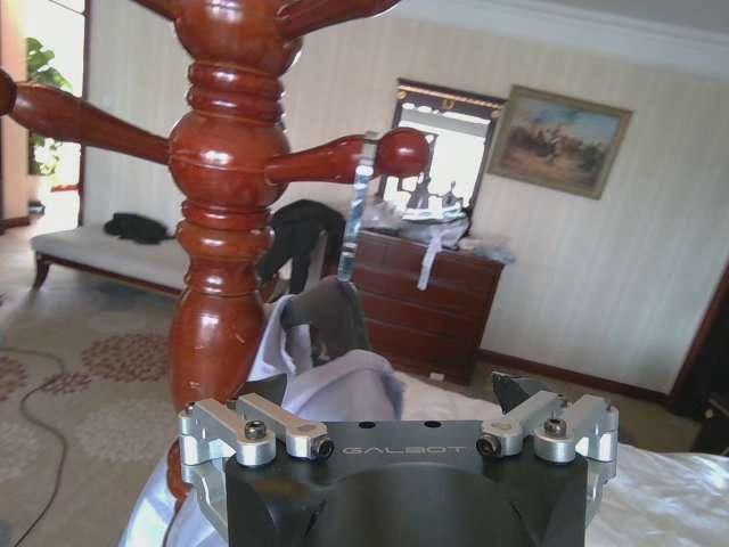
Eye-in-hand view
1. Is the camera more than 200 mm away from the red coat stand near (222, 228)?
Yes.
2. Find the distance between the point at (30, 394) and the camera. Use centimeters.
I'd say 206.5 cm.
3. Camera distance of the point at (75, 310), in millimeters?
Depth: 2923 mm.
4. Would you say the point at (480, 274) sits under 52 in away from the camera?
No.
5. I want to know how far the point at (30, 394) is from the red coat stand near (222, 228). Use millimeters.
Straight line: 2351 mm.
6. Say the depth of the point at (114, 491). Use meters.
Estimated at 1.661 m.
